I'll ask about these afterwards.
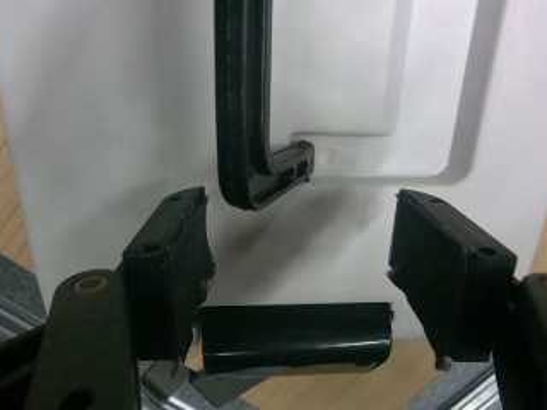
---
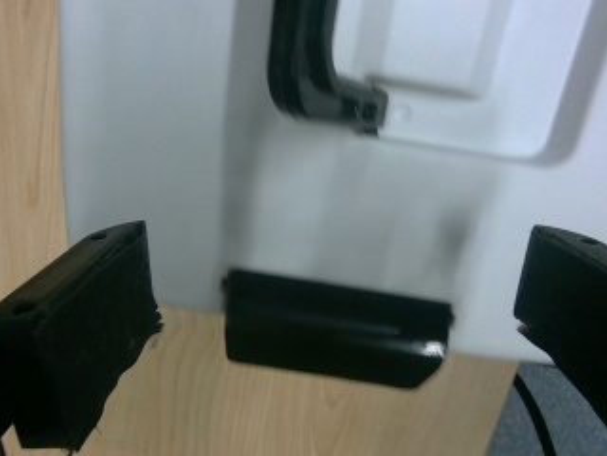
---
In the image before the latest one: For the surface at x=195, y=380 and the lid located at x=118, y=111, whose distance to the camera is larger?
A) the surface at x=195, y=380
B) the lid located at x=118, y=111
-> A) the surface at x=195, y=380
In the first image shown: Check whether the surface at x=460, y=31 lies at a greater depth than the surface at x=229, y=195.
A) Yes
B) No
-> A) Yes
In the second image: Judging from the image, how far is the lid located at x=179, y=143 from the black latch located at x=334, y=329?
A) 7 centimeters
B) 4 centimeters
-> A) 7 centimeters
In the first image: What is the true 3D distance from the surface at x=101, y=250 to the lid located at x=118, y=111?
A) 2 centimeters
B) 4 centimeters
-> B) 4 centimeters
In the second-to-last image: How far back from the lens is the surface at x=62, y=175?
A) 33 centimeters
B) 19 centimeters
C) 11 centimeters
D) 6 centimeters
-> C) 11 centimeters
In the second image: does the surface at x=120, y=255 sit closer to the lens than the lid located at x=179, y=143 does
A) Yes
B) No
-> A) Yes
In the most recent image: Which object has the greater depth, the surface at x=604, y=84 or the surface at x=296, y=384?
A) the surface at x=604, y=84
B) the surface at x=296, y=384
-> B) the surface at x=296, y=384
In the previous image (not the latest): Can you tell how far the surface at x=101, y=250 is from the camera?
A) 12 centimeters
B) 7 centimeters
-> A) 12 centimeters
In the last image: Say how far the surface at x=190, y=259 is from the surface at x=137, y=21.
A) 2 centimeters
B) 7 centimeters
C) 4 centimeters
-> B) 7 centimeters
